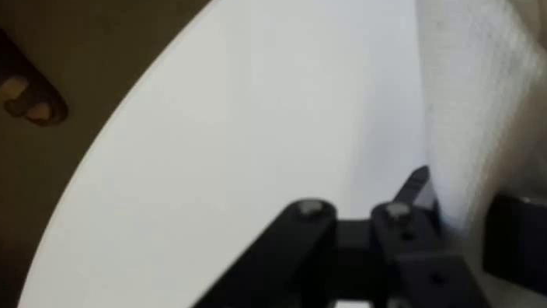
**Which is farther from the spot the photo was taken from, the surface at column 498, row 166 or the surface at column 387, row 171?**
the surface at column 387, row 171

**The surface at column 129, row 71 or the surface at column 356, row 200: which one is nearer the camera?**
the surface at column 356, row 200

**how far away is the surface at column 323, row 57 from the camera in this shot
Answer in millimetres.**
190 millimeters

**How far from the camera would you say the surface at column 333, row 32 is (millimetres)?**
186 millimeters

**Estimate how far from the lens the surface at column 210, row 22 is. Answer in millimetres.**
207 millimeters

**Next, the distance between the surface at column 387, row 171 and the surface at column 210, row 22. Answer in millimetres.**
82 millimeters

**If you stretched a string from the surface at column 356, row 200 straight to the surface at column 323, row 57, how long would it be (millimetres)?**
51 millimeters

